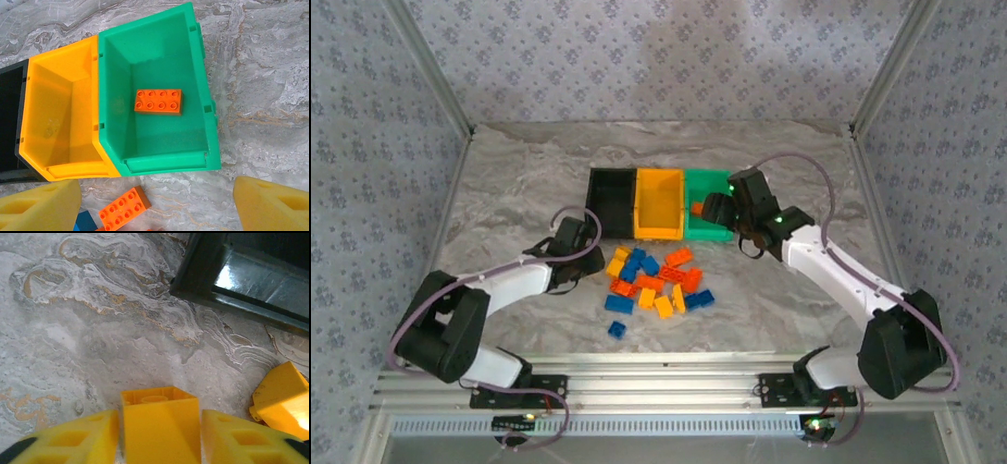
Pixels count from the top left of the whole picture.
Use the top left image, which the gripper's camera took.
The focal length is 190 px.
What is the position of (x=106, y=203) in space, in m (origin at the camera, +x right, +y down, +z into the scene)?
(-0.071, 0.128, 0.270)

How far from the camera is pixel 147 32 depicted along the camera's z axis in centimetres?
23.0

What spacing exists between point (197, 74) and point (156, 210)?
180 millimetres

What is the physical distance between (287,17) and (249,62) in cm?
7.5

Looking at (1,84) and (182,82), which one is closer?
(182,82)

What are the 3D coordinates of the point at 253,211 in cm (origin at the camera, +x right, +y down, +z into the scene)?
(4.0, 3.9, 7.7)

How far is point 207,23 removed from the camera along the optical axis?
0.28 m

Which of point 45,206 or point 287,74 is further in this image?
point 287,74

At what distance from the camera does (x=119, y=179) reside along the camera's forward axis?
0.890ft

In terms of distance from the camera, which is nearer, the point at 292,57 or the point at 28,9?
the point at 292,57

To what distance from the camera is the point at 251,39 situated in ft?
0.82

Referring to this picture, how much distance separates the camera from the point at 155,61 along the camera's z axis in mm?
288

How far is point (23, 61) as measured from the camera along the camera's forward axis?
28.0 centimetres

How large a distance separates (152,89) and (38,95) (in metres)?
0.16

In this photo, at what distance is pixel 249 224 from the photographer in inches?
3.17

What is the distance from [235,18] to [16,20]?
0.49 meters

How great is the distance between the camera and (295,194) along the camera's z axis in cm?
7.1
